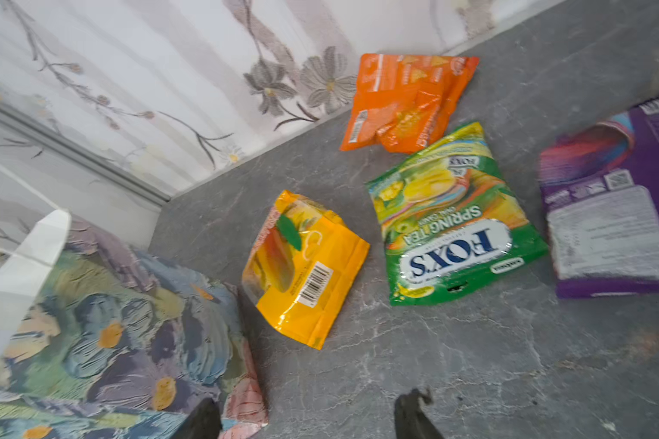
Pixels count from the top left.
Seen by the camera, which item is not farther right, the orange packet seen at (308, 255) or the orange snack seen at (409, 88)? The orange packet
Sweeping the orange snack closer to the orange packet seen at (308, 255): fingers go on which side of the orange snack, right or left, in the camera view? Right
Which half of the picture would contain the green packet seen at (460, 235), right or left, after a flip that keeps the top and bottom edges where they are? Left
